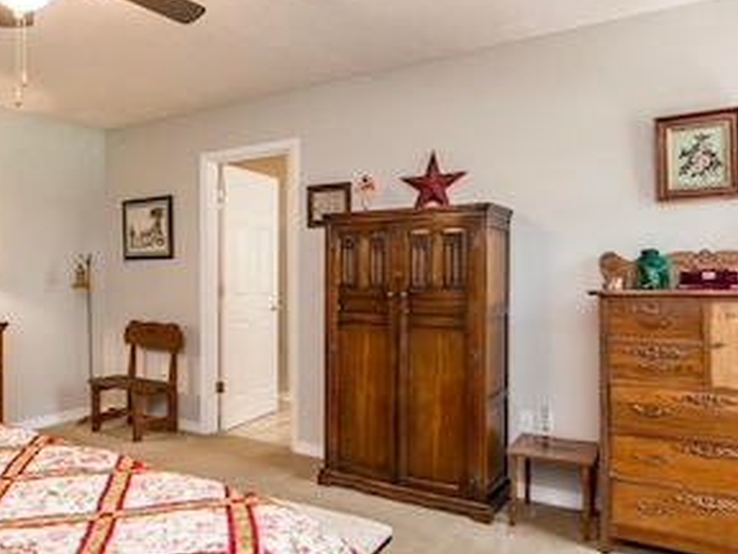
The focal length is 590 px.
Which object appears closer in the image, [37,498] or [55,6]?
[37,498]

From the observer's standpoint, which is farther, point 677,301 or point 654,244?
point 654,244

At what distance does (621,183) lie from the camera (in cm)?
316

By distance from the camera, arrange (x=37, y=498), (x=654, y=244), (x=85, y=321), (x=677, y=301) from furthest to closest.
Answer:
(x=85, y=321)
(x=654, y=244)
(x=677, y=301)
(x=37, y=498)

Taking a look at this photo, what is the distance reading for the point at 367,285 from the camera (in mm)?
3361

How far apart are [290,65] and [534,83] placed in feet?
4.74

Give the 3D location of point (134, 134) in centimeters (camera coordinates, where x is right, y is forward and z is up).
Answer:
(-207, 489, 124)

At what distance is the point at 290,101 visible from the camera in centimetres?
413

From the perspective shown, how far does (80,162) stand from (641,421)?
15.0 feet

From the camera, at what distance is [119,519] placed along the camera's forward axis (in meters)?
1.30

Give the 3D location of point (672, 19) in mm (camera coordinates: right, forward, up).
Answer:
(1452, 3038, 1268)

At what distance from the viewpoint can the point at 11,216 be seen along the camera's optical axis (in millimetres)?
4352

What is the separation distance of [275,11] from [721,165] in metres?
2.24

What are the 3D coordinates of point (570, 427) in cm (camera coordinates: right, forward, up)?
(103, 329, -79)

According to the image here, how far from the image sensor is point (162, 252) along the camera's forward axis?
15.5ft

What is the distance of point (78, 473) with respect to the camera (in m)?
1.57

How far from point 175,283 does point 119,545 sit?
12.3 ft

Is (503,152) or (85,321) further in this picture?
(85,321)

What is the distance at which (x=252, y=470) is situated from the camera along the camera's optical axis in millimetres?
3713

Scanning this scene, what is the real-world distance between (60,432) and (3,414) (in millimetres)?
457

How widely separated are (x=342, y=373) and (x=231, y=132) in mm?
2109

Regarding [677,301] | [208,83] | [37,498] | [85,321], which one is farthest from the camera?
[85,321]

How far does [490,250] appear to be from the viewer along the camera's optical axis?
3.12m
